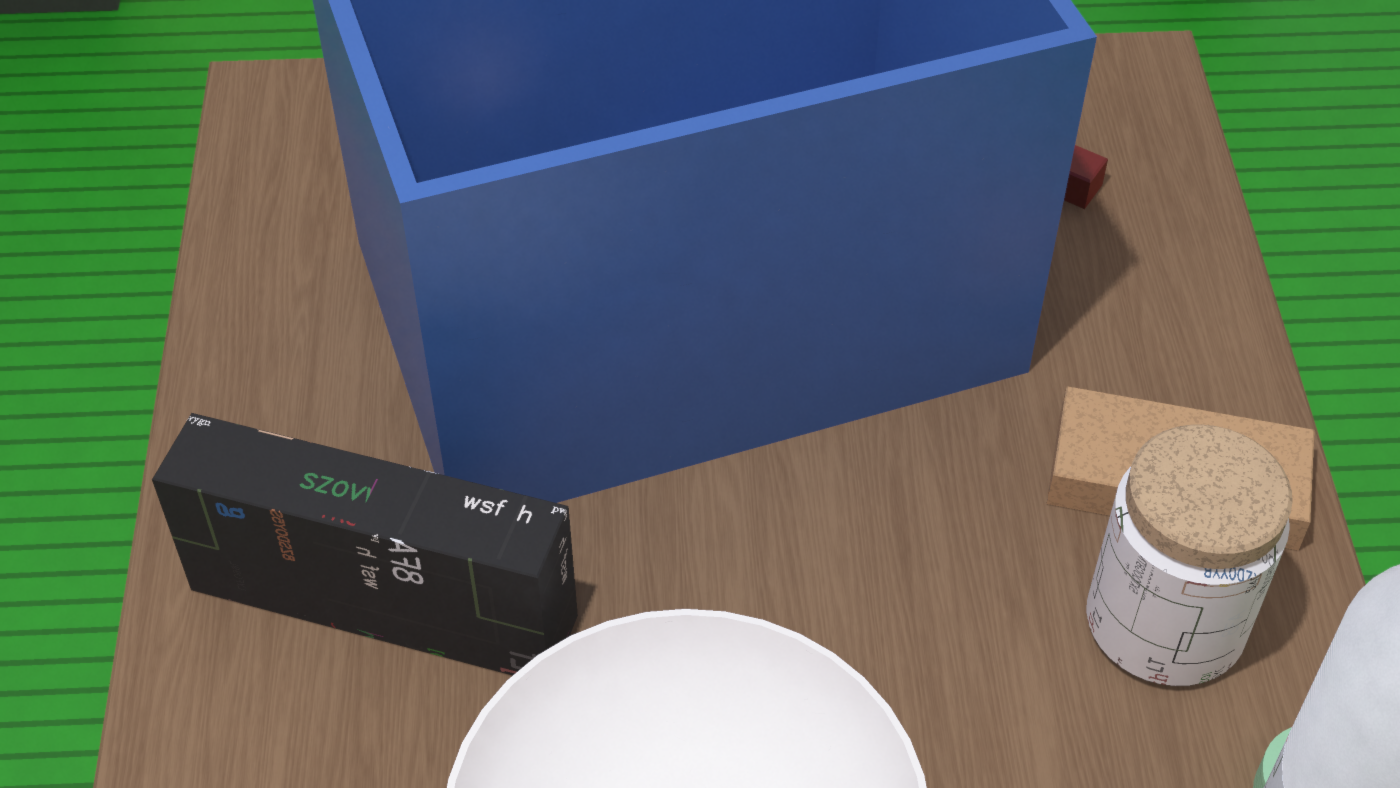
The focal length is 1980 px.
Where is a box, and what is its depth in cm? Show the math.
Position in the image: (368, 545)
Opposite edges: (157, 495), (575, 599)
Size in the image = √((575 − 157)² + (599 − 495)²) = 431 px
Real size ≈ 18.7 cm
Depth = focal length × real size ÷ size in the image = 1980 × 18.7 ÷ 431 = 85.9 cm
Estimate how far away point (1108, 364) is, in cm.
100.4
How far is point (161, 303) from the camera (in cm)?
192.6
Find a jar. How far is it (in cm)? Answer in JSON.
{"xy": [1189, 554], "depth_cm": 80.8}
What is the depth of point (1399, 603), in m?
0.609
